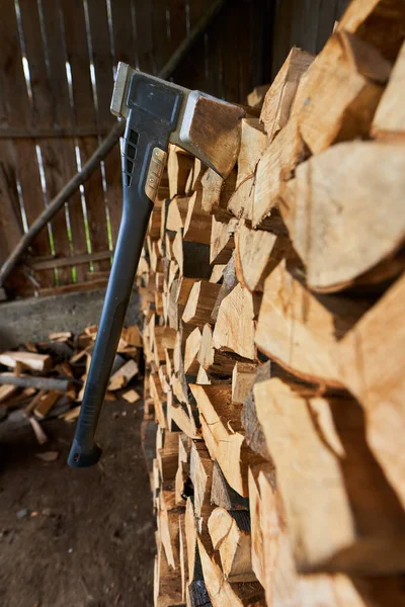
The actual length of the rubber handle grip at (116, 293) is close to 57 cm.
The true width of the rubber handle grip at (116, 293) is 4 cm.
